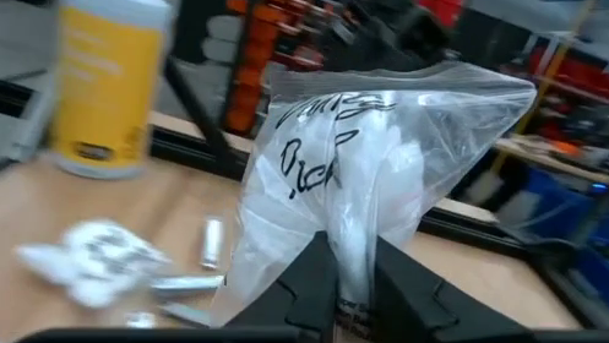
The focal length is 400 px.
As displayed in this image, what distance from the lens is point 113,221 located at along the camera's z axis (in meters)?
0.41

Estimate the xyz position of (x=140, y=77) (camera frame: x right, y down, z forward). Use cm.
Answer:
(-18.2, -10.4, 44.1)

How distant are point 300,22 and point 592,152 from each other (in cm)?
189.7

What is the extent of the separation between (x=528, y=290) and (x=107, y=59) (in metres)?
0.61

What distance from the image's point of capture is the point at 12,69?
285.9cm

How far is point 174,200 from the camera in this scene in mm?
477

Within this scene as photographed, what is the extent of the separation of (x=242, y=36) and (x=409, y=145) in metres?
2.49

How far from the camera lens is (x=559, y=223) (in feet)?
9.34

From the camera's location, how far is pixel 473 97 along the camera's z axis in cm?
12.2

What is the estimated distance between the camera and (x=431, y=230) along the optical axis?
0.61m

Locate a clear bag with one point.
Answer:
(384,154)

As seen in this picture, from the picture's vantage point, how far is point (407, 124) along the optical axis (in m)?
0.12

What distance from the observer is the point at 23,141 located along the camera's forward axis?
45.7cm

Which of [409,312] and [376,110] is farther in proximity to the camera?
[376,110]

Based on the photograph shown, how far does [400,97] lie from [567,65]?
474.5 centimetres

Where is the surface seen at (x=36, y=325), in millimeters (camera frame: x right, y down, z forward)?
(-188, 108, 274)

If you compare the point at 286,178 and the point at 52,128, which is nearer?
the point at 286,178

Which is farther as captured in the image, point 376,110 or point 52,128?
point 52,128
